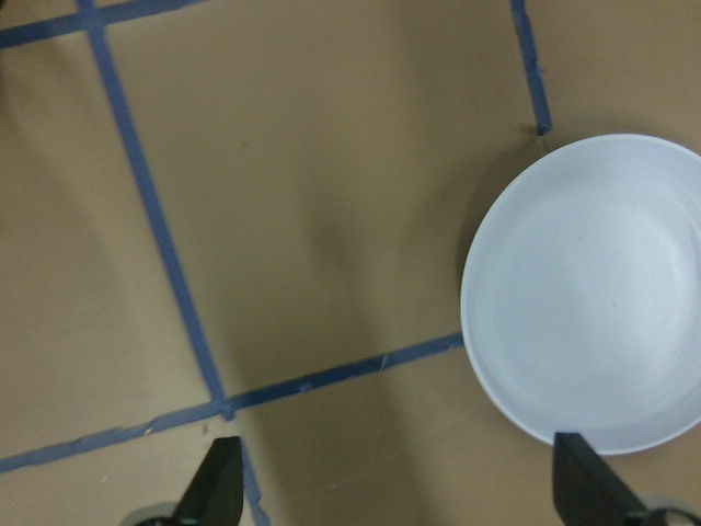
Measured from the camera, the point at 10,490 is 31.1 centimetres away.
Taking depth into account, the point at 518,173 and the point at 604,117 are 6.6 centimetres apart.
Out of the point at 99,223 and the point at 572,477, closest to the camera is the point at 572,477.
The distance from the point at 572,477 to the point at 10,490 is 33.4 centimetres.
